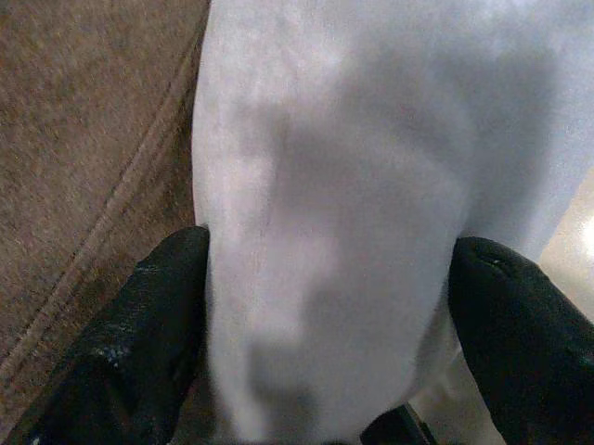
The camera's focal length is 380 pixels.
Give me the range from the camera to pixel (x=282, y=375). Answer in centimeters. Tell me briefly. The picture puts pixel (x=282, y=375) at a depth of 8.2 centimetres.
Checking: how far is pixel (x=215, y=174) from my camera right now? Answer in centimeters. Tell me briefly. Pixel (x=215, y=174) has a depth from the camera of 9.3 centimetres.
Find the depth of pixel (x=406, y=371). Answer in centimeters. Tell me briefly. The camera's distance to pixel (x=406, y=371) comes out to 8.8 centimetres.
